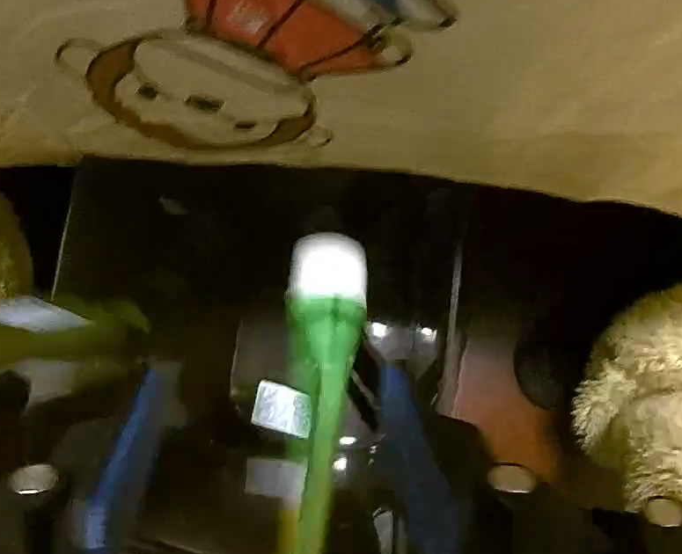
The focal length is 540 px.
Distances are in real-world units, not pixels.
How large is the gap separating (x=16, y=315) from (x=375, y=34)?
148 millimetres

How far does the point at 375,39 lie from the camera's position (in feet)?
0.370

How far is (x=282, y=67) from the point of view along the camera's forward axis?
5.08 inches

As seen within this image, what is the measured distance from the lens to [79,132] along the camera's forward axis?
0.179 m

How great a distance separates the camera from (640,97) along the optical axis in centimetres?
11.2

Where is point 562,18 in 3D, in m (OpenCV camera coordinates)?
(0.046, -0.050, 0.093)

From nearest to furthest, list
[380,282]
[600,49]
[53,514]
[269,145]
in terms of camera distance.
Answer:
[53,514], [600,49], [269,145], [380,282]

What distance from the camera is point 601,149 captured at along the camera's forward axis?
0.465ft

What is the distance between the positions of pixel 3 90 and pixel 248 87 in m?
0.087

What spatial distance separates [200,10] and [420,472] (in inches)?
4.14

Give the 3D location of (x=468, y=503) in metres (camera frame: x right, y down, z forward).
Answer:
(0.021, 0.035, 0.078)

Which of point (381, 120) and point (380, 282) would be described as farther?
point (380, 282)

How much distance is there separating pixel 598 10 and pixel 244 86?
94 mm

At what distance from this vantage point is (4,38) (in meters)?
0.118

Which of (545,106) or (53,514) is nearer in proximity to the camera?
(53,514)

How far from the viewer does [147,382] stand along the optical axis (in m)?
0.108

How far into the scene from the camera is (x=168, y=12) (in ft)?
0.358

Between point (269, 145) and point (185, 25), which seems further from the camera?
point (269, 145)

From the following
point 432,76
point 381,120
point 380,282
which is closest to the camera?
point 432,76

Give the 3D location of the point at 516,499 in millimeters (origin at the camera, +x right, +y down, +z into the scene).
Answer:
(28, 34, 77)

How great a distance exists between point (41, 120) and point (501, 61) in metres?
0.156

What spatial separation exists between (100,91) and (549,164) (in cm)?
14.1

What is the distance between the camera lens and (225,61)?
0.129 meters
